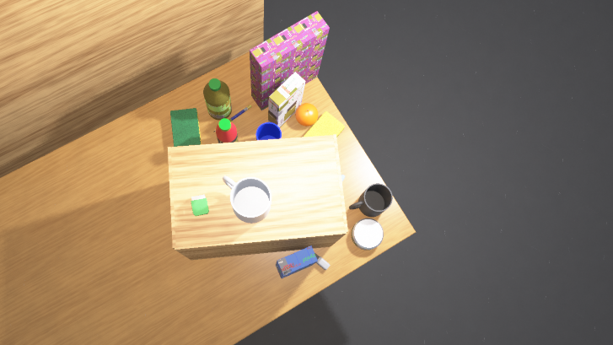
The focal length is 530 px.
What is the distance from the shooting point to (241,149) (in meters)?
1.191

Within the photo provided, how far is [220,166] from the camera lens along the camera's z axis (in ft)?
3.862

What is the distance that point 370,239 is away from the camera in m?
1.411

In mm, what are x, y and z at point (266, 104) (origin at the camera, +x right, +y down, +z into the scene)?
(-112, -193, 1487)

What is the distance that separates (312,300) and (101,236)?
2.959 ft

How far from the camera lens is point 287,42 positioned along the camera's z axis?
1258 mm

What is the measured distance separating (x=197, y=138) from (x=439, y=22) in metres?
1.396

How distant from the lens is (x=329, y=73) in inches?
88.49

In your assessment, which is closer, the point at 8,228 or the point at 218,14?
the point at 8,228

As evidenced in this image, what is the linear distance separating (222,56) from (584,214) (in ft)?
5.258

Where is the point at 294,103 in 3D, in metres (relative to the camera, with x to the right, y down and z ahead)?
(-0.032, -0.187, 1.424)

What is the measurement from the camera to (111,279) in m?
1.362

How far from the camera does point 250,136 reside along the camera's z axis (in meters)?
1.489

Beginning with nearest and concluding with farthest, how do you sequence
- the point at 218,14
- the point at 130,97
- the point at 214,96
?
the point at 214,96 → the point at 218,14 → the point at 130,97

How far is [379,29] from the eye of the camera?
2.319 metres

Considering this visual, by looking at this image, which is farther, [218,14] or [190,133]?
[218,14]

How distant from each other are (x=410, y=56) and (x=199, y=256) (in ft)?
4.648
